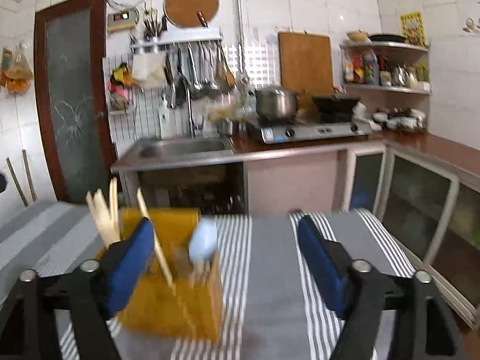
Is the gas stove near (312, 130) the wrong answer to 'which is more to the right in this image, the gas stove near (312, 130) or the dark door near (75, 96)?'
no
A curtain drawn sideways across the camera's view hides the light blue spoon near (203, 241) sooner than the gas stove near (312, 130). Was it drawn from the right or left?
left
